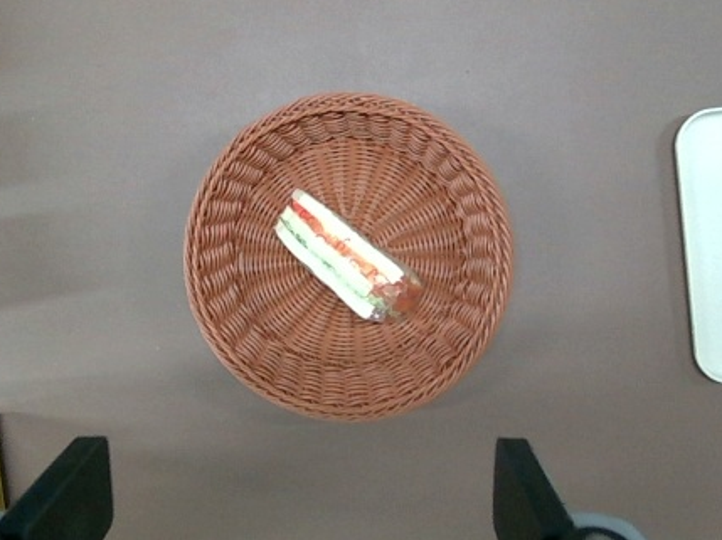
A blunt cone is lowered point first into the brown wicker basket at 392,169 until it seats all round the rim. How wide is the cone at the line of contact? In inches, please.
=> 10.9 inches
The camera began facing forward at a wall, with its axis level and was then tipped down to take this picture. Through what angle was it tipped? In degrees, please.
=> 84°
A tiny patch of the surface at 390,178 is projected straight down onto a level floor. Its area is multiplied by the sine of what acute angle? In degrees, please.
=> 89°
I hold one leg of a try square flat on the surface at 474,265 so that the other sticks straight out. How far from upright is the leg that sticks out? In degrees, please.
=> 53°
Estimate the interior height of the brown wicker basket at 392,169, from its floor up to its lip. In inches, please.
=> 1.7 inches
